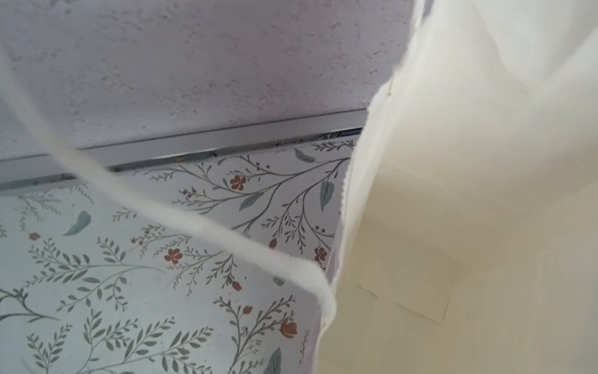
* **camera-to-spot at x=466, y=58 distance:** 14.9 cm
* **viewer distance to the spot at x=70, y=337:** 30.9 cm
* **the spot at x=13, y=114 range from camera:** 31.9 cm
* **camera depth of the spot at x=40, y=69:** 28.7 cm
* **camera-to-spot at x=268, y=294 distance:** 34.0 cm
